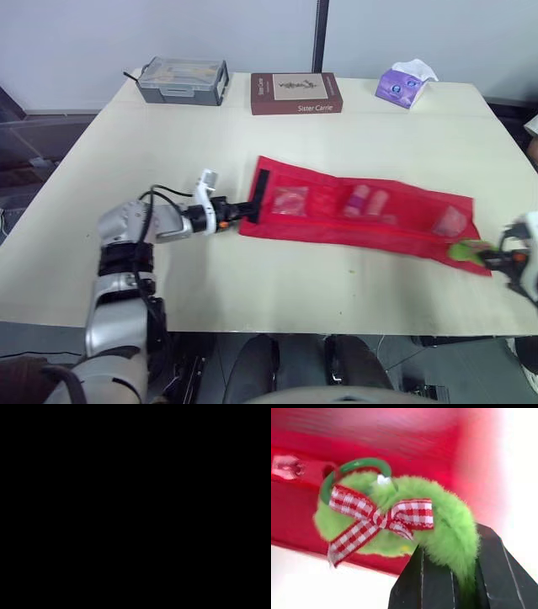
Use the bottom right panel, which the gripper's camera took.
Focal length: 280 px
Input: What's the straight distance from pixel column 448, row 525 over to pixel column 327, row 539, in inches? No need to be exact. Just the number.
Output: 2
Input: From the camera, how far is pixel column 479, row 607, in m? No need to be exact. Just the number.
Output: 0.06
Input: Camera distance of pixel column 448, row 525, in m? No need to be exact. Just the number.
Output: 0.07
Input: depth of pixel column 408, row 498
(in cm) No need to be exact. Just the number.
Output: 8
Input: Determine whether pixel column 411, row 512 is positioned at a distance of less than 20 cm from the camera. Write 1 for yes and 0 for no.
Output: 1
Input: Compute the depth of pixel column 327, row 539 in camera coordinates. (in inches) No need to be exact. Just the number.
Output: 4
